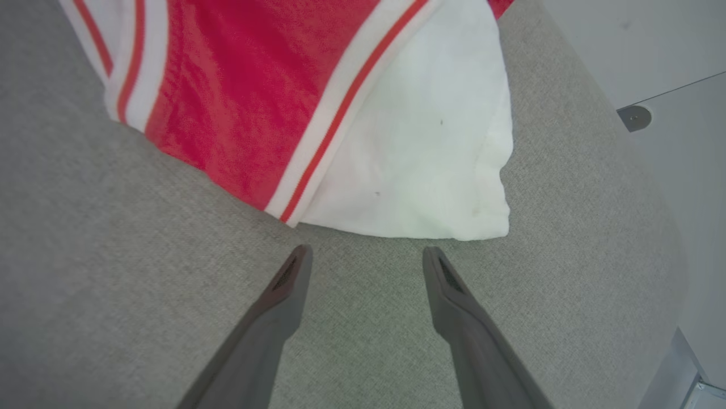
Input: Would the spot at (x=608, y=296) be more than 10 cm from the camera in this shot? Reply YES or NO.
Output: YES.
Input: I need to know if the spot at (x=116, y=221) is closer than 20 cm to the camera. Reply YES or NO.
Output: YES.
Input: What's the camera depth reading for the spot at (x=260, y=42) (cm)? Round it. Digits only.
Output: 12
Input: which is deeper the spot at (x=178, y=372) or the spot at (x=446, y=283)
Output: spot at (x=178, y=372)
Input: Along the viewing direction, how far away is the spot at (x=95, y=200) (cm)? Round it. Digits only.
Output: 13
